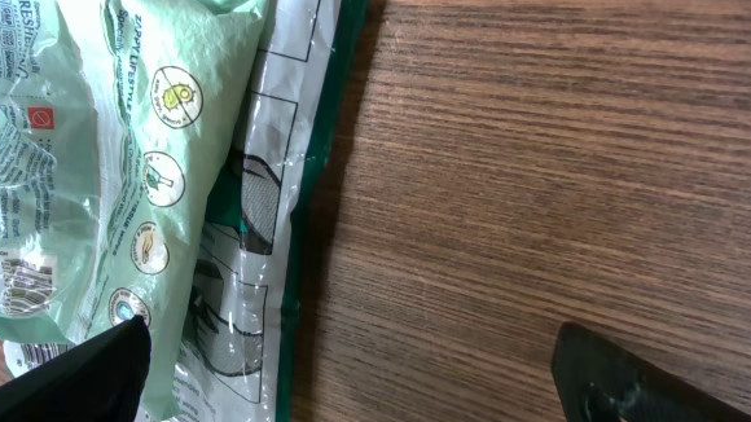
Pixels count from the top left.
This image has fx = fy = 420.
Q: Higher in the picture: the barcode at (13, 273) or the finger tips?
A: The barcode at (13, 273).
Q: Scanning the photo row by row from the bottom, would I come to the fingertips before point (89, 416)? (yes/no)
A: No.
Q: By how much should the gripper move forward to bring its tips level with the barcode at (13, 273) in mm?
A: 29 mm.
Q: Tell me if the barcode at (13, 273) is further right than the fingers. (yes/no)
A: no
